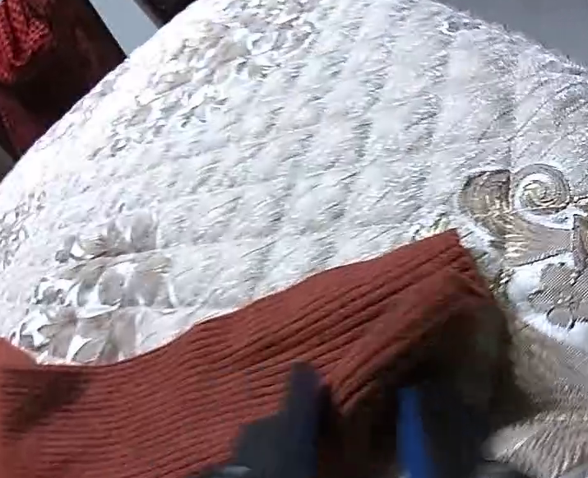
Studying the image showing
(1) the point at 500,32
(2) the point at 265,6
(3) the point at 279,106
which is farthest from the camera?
(2) the point at 265,6

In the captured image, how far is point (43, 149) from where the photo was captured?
0.518 m

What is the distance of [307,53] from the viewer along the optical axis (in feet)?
0.906

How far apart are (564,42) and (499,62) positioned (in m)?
1.347

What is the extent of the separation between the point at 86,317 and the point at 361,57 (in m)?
0.192

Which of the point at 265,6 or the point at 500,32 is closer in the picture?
the point at 500,32

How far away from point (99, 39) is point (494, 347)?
40.04 inches

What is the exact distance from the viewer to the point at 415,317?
0.117 metres

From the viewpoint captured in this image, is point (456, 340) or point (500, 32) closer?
point (456, 340)

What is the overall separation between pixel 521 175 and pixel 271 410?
0.105m

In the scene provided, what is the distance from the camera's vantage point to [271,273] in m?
0.185

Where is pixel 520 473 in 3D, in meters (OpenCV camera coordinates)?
(0.037, 0.040, 0.073)

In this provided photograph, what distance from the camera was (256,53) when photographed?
318 mm

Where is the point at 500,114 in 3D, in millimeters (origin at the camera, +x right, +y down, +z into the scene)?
(72, -45, 165)

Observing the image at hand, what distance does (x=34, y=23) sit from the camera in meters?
0.834

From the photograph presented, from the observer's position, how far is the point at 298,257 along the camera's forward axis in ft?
0.595

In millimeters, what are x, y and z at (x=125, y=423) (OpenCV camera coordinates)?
(-62, 65, 167)

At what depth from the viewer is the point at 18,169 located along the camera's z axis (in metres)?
0.546

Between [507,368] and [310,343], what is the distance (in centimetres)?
5.6

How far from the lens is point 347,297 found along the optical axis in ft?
0.468

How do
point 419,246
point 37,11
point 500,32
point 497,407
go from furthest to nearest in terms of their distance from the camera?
1. point 37,11
2. point 500,32
3. point 419,246
4. point 497,407

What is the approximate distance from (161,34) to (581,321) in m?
0.519
